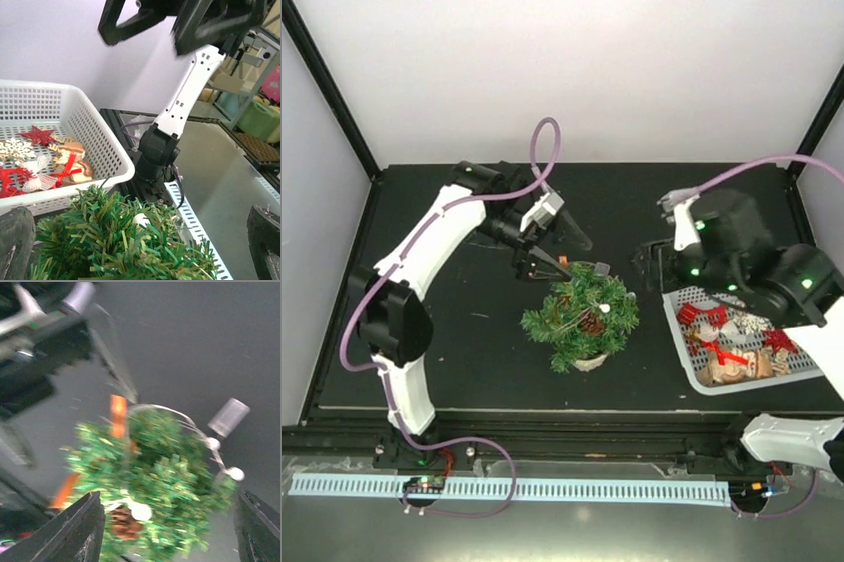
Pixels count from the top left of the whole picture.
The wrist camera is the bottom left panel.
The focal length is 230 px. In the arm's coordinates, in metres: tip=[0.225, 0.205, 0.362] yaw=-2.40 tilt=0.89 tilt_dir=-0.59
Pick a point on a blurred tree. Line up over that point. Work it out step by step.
Blurred tree: at (158, 479)
Spot straight below the gripper: (225, 516)
Error right in the image ≈ -0.042 m
Error up in the image ≈ 0.028 m
Image right, in the arm's axes = (cos(yaw), sin(yaw)) = (cos(-2.40), sin(-2.40)) = (-0.737, -0.675)
Image up, in the arm's axes = (-sin(yaw), cos(yaw)) = (0.675, -0.737)
Move = error right × image right + error up × image up = -0.042 × (-0.737, -0.675) + 0.028 × (0.675, -0.737) = (0.050, 0.008) m
Goal = tip + move = (0.225, 0.205) + (0.050, 0.008) = (0.275, 0.213) m
Distance to move = √(0.050² + 0.008²) = 0.051 m
Already lined up (within 0.02 m)? 0.051 ≥ 0.02, so no
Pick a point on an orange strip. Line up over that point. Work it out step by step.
Orange strip: at (118, 415)
Spot straight below the gripper: (225, 516)
Error right in the image ≈ -0.083 m
Error up in the image ≈ 0.095 m
Image right, in the arm's axes = (cos(yaw), sin(yaw)) = (cos(-2.40), sin(-2.40)) = (-0.737, -0.675)
Image up, in the arm's axes = (-sin(yaw), cos(yaw)) = (0.675, -0.737)
Move = error right × image right + error up × image up = -0.083 × (-0.737, -0.675) + 0.095 × (0.675, -0.737) = (0.125, -0.014) m
Goal = tip + move = (0.225, 0.205) + (0.125, -0.014) = (0.350, 0.191) m
Distance to move = √(0.125² + (-0.014)²) = 0.126 m
Already lined up (within 0.02 m)? 0.126 ≥ 0.02, so no
